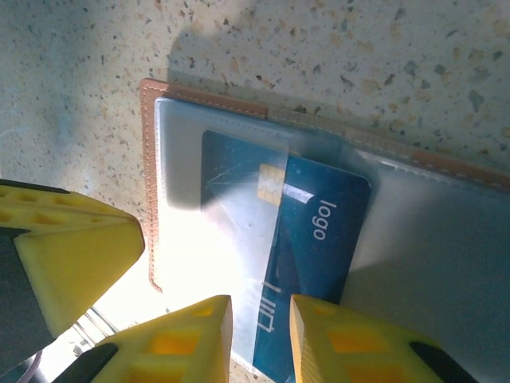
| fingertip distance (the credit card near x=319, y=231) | 3.0 cm |
